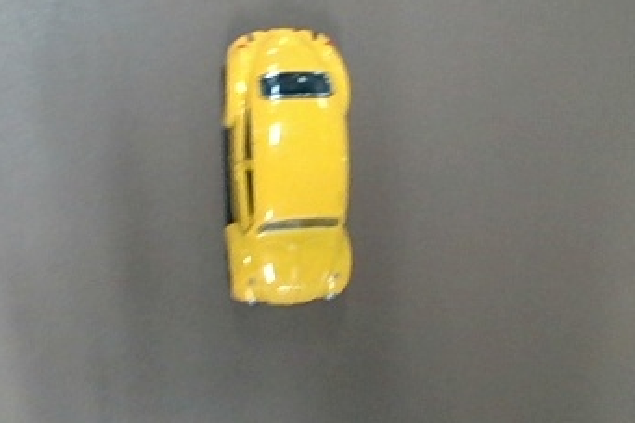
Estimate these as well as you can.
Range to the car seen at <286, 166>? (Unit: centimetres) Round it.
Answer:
26
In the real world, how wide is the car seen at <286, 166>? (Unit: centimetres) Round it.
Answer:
5
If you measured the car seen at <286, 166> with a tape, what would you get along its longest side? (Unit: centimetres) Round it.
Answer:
11
